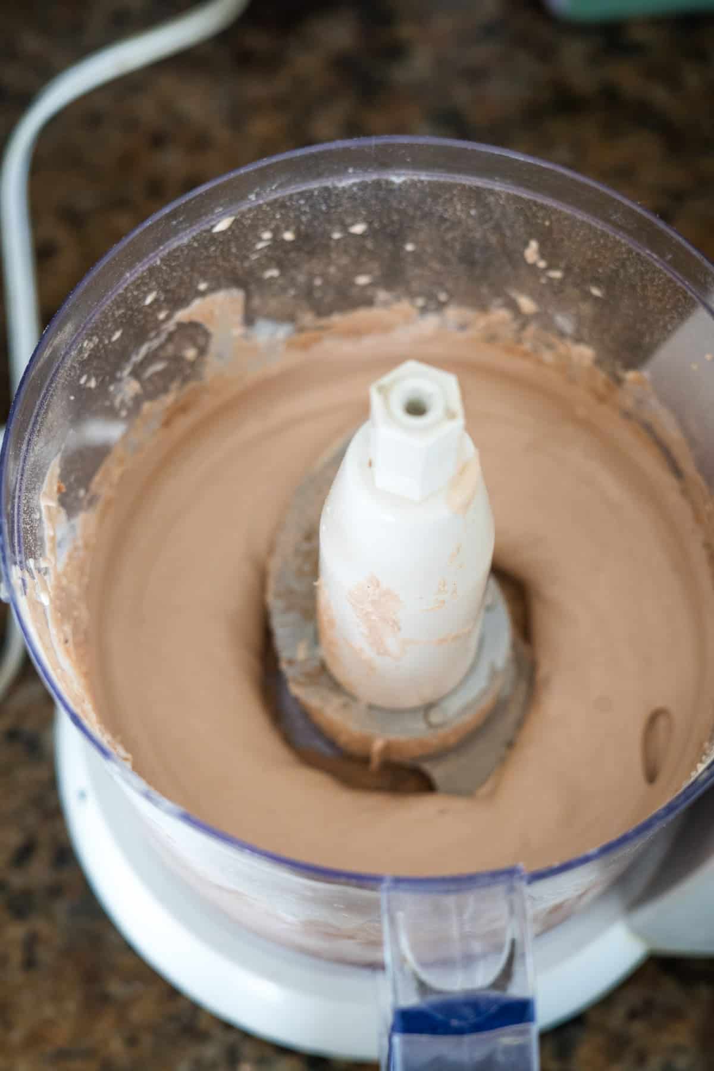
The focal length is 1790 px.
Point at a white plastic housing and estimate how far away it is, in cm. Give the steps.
Location: (401, 578)
Opposite edges: (388, 706), (415, 362)
Size in pixels = √((415 − 388)² + (706 − 362)²) = 345 px
True size ≈ 8.2 cm
Distance from the camera = focal length × true size / size in pixels = 1790 × 8.2 / 345 = 42.5 cm
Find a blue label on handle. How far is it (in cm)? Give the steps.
Location: (463, 1014)
Opposite edges: (392, 1021), (534, 1008)
Size in pixels = √((534 − 392)² + (1021 − 1008)²) = 143 px
True size ≈ 3.1 cm
Distance from the camera = focal length × true size / size in pixels = 1790 × 3.1 / 143 = 38.8 cm
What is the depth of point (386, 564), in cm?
41.4
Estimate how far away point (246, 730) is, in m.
0.481
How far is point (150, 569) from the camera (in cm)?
49.7
